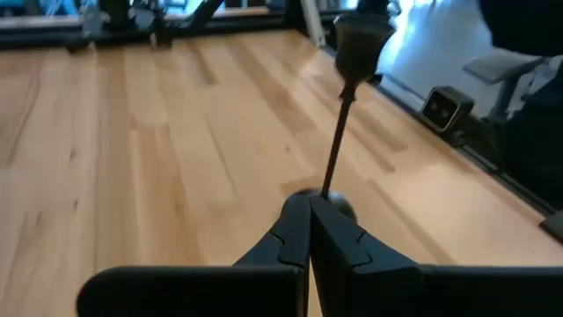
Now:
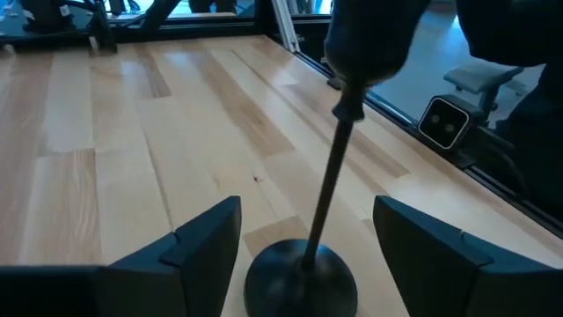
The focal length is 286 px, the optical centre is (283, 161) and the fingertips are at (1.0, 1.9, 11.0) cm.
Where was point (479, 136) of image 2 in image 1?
[470, 121]
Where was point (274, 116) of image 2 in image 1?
[301, 102]
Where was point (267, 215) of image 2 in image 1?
[296, 173]
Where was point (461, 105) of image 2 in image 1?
[454, 95]
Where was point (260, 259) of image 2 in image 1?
[291, 198]
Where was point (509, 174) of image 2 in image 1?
[494, 153]
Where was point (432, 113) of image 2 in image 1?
[431, 101]
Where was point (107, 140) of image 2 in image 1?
[176, 118]
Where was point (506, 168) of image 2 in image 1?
[491, 148]
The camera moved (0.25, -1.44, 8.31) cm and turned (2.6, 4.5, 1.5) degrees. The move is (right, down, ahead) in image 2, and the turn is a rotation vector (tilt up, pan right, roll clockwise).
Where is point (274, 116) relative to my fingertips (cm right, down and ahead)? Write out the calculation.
Match in image 1: (301, 102)
Lens distortion: small
Corrected for the turn = (301, 102) rotated by (-2.6, -4.5, -1.5) degrees = (277, 115)
Disparity in x = 277 - 274 = 3 px, too small to triangulate
Depth by eye ≈ 34.0 cm
Right of the camera = (x - centre x) × depth / focal length = (274 - 283) × 34.0 / 286 = -1.1 cm
Down from the camera = (y - centre y) × depth / focal length = (116 - 161) × 34.0 / 286 = -5.3 cm
From the fingertips = (right, down, depth) - fingertips = (-1.1, -5.3, 34.0) - (1.0, 1.9, 11.0) = (-2.1, -7.2, 23.0) cm
Between the fingers? no
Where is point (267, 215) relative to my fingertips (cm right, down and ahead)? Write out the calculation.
Match in image 1: (296, 173)
Lens distortion: small
Corrected for the turn = (296, 173) rotated by (-2.6, -4.5, -1.5) degrees = (274, 186)
Disparity in y = 186 - 215 = -29 px
Pixels from centre = 186 - 161 = 25 px
Depth = (focal length × move down - pixels from centre × move ahead) / disparity = (286 × (-1.44) - 25 × 8.31) / (-29) = (-411.84 - 207.75) / (-29) = -619.59 / (-29) = 21.4 cm
Right of the camera = (x - centre x) × depth / focal length = (267 - 283) × 21.4 / 286 = -1.2 cm
Down from the camera = (y - centre y) × depth / focal length = (215 - 161) × 21.4 / 286 = 4.0 cm
From the fingertips = (right, down, depth) - fingertips = (-1.2, 4.0, 21.4) - (1.0, 1.9, 11.0) = (-2.2, 2.1, 10.4) cm
Between the fingers? no
